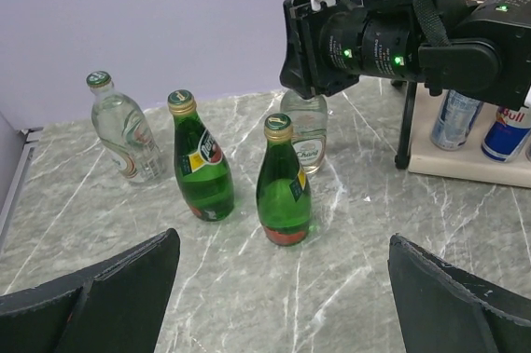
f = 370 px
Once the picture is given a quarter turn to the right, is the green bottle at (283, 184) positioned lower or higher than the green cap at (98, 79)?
lower

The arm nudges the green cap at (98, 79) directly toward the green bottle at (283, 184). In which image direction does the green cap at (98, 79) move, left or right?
right

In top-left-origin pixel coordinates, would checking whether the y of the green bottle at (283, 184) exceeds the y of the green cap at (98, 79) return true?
yes

